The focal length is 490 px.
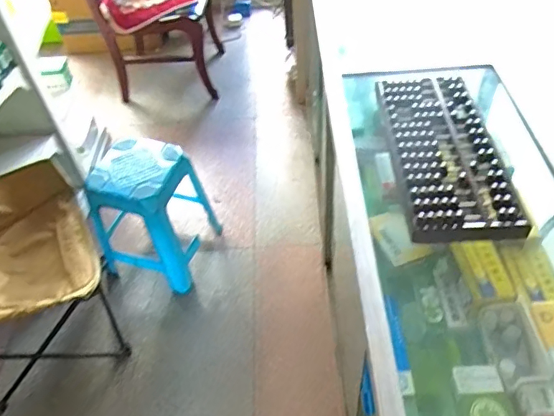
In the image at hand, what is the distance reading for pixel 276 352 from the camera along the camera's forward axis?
4.890 ft

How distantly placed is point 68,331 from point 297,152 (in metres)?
1.13

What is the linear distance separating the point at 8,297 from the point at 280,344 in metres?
0.78

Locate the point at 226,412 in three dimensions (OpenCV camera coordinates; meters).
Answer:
(-0.142, 0.579, 1.391)

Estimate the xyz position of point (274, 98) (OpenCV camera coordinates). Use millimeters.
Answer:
(-14, -542, 2422)

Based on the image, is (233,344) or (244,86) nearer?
(233,344)

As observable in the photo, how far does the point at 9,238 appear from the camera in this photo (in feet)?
4.67

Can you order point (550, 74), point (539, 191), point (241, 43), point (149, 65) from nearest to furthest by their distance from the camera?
point (539, 191) < point (550, 74) < point (149, 65) < point (241, 43)

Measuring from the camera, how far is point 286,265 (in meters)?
1.69

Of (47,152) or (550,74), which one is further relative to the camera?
(550,74)

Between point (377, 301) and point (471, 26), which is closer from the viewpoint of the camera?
point (377, 301)

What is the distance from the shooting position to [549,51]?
2.00 metres

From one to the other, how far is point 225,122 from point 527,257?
5.333ft

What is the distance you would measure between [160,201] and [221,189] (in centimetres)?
51.4

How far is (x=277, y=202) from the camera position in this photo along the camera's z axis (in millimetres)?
1923

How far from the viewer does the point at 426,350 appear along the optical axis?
1202 mm

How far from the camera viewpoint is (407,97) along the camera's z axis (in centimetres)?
96.2

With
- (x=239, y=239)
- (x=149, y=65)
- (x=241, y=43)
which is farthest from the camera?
(x=241, y=43)

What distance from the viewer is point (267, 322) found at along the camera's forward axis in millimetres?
1558

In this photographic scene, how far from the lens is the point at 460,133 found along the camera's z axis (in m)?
0.88

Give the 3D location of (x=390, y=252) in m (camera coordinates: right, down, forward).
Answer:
(0.231, 0.091, 1.001)

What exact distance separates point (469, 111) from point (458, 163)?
5.77 inches

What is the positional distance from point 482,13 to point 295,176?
0.97 metres
